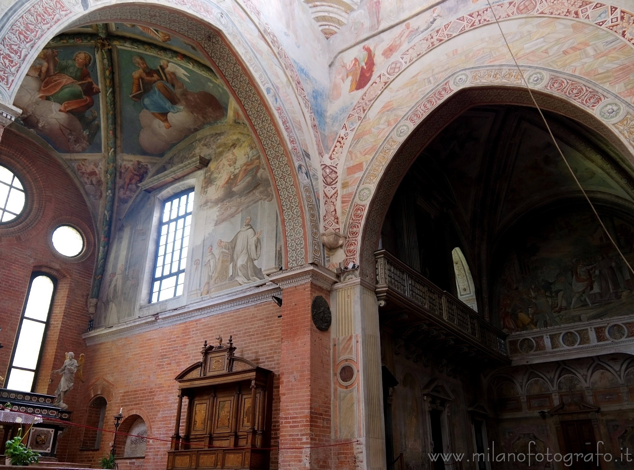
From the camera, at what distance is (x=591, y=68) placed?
830cm

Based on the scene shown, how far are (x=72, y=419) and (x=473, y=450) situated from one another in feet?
32.9

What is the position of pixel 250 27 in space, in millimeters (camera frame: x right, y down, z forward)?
(-1331, -4124, 10297)

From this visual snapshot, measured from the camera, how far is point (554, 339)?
14172 millimetres

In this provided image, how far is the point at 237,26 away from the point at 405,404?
332 inches

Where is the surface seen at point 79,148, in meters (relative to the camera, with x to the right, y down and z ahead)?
(-6.65, -2.42, 14.48)

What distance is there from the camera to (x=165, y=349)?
12031 mm

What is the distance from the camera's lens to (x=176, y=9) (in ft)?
28.5

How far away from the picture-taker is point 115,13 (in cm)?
834

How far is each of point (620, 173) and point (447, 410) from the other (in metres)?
7.24

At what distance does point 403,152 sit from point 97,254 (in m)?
9.45

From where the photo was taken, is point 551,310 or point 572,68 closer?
point 572,68

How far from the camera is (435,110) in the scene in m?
10.0

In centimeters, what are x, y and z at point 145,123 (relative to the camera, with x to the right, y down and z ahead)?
(-472, -308, 1429)

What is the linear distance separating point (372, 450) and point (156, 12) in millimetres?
8138

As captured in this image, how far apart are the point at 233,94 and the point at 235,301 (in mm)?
4297

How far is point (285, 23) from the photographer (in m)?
11.5

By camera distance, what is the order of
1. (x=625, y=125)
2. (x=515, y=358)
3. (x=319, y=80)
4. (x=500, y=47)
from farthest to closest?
(x=515, y=358) > (x=319, y=80) > (x=500, y=47) > (x=625, y=125)

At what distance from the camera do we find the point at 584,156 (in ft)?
42.8

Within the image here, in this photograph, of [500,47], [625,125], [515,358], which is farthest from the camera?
[515,358]

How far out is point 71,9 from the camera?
6.96 metres

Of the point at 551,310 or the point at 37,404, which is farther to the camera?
the point at 551,310
